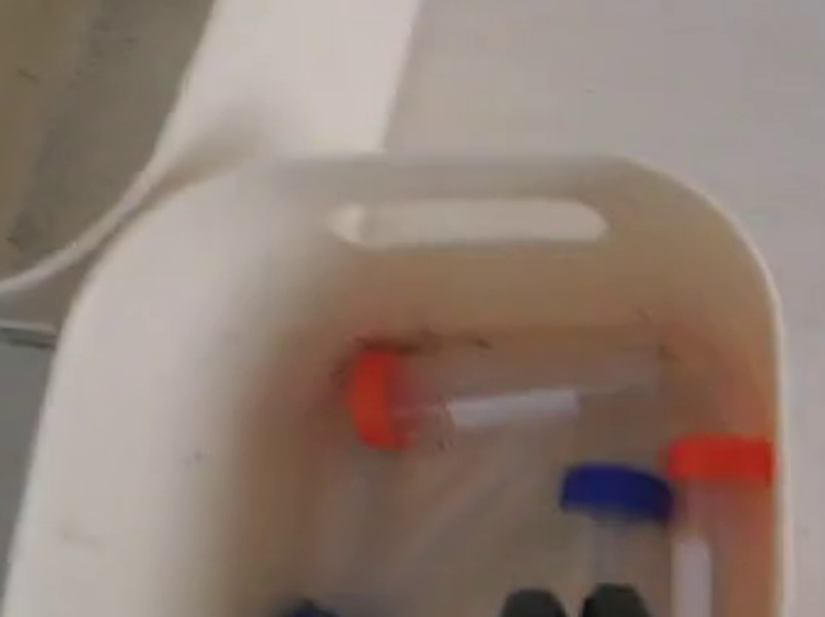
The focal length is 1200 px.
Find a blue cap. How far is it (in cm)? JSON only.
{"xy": [598, 490], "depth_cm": 37.5}
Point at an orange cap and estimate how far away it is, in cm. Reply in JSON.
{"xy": [375, 375], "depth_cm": 40.3}
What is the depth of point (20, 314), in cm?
34.7
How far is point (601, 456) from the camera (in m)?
0.41
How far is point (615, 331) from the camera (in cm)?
39.9
